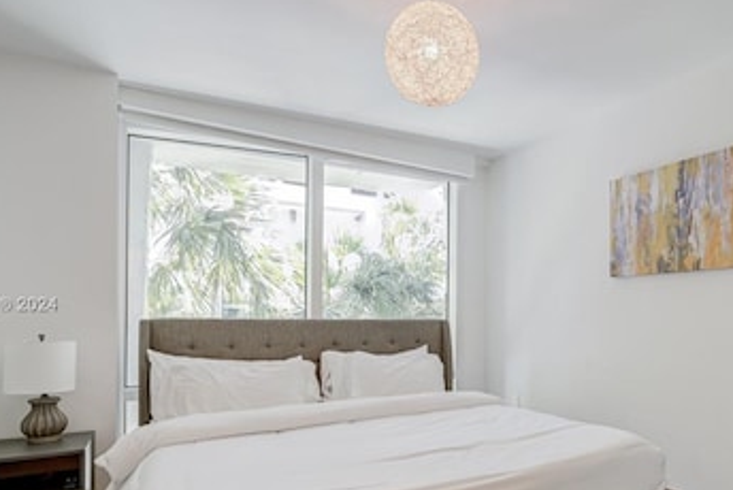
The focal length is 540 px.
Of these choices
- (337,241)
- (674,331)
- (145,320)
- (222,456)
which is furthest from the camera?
(337,241)

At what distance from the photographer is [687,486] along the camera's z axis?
262 centimetres

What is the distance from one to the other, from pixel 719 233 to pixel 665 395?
3.18 feet

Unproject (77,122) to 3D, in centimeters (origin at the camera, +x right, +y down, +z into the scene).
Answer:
(-145, -61, 326)

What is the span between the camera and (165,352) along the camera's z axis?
3.27 meters

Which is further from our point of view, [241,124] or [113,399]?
[241,124]

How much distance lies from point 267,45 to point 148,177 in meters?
1.27

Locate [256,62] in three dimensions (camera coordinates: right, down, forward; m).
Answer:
(-0.53, -0.93, 3.13)

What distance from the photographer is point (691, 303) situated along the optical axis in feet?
8.82

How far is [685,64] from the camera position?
108 inches

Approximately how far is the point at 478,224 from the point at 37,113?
2.94 metres

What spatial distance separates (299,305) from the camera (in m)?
3.88

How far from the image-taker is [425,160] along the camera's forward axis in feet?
13.9

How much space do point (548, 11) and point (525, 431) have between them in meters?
1.84

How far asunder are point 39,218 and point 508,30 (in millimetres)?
2516

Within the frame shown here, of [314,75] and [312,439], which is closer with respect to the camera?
[312,439]

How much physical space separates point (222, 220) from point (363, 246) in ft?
3.24

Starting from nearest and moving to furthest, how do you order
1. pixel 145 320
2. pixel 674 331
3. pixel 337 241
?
1. pixel 674 331
2. pixel 145 320
3. pixel 337 241

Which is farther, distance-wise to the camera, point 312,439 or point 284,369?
point 284,369

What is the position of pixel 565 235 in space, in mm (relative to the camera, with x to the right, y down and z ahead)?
(1434, -65, 3694)

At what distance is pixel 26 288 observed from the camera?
3085 mm

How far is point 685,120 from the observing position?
112 inches

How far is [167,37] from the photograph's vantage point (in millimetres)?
2931
